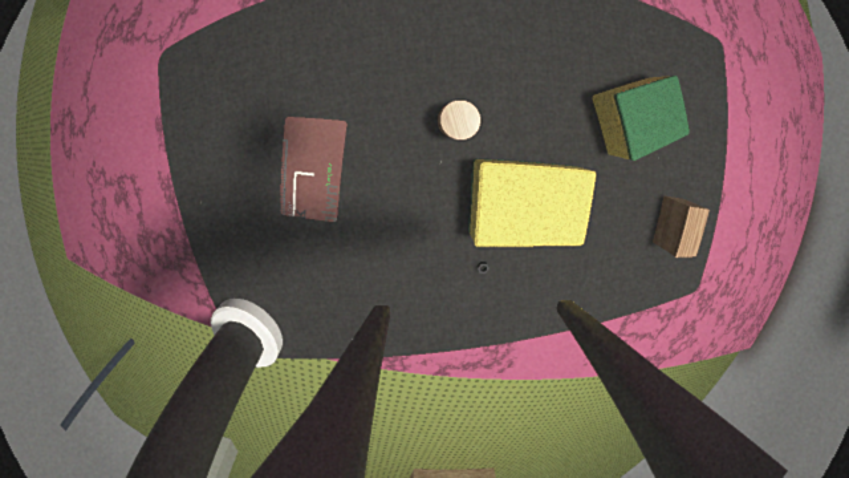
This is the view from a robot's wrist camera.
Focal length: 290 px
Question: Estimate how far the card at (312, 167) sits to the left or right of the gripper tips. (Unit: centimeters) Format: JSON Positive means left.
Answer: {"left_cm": 12}

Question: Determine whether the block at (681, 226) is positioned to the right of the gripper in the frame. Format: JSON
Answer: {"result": true}

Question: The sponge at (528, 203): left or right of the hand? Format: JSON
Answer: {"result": "right"}

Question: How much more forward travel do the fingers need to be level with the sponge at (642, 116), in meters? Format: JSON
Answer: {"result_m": 0.09}

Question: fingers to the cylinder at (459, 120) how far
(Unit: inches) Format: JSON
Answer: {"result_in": 5}

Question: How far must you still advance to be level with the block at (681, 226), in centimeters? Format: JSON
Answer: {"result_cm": 11}

